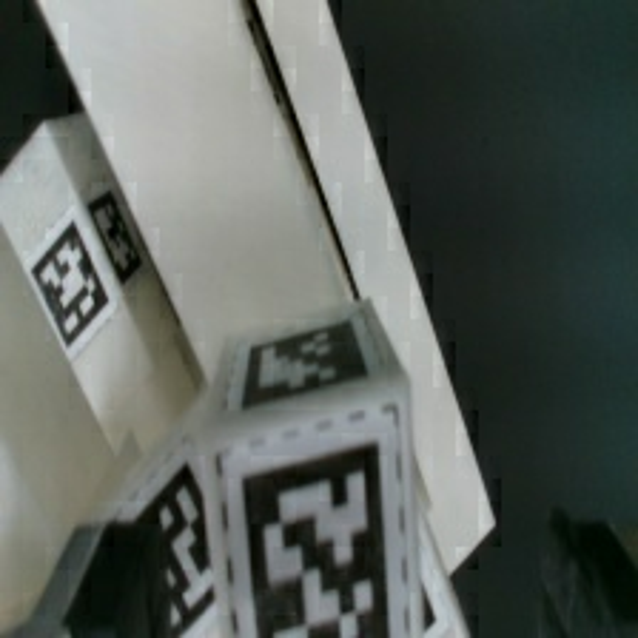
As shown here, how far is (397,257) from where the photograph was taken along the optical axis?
0.165 metres

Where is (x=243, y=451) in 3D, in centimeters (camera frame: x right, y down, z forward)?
(-1.1, 1.1, 6.3)

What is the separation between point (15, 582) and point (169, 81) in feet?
0.238

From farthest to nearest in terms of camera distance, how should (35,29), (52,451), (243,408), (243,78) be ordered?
(35,29) → (52,451) → (243,78) → (243,408)

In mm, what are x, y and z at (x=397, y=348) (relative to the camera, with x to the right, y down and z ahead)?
(28, 7, 171)

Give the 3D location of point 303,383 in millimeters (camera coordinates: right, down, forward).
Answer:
(-3, 6, 70)

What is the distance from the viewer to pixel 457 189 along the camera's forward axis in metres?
0.193

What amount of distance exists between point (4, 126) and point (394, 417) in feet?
0.619

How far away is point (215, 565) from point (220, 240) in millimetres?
40

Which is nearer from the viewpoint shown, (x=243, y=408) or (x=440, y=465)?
(x=243, y=408)

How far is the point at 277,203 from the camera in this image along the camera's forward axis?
92 mm

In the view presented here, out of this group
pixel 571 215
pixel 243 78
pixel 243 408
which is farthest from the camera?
pixel 571 215

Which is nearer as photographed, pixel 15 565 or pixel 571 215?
pixel 15 565

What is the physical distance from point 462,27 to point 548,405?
0.105 m

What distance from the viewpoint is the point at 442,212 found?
19.4 centimetres

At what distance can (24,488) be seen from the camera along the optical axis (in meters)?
0.099

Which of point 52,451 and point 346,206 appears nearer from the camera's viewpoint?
point 52,451

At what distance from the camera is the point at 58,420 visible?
115 mm

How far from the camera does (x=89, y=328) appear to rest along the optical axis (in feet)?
0.544

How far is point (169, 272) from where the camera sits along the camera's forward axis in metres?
0.093

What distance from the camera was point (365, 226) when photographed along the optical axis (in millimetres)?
162

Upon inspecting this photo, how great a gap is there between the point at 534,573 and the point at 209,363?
0.631 ft

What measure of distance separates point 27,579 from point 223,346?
55 mm
